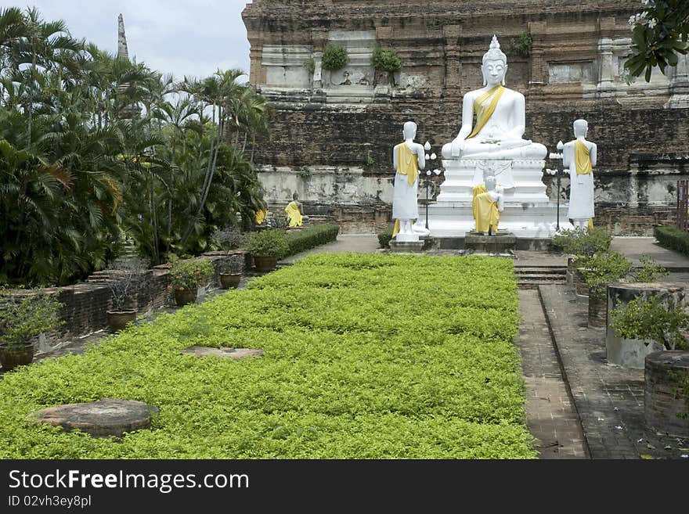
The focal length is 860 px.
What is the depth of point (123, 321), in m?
10.719
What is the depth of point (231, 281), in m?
14.719
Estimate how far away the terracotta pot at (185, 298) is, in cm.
1282.8
